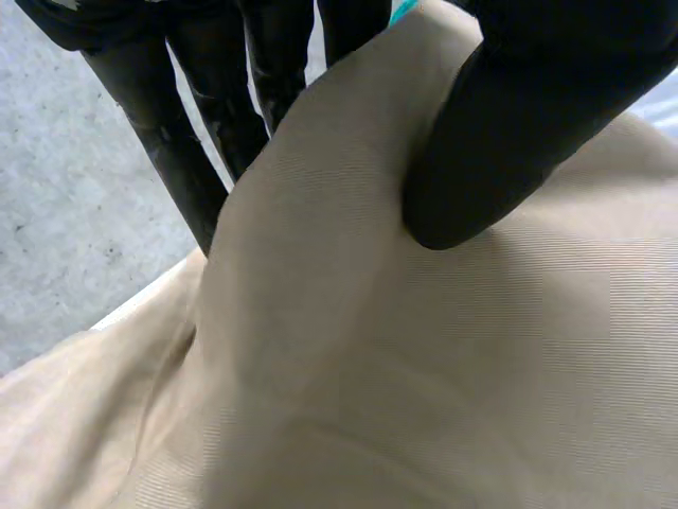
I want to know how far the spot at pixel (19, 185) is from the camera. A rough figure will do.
57 centimeters
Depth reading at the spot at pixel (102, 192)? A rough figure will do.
64 centimeters
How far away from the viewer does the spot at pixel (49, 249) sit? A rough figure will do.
59 centimeters
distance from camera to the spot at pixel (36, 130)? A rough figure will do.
59 centimeters
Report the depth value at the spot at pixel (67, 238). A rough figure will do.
60 centimeters
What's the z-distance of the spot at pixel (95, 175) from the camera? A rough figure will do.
64 centimeters
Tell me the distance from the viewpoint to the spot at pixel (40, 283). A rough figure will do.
58 centimeters
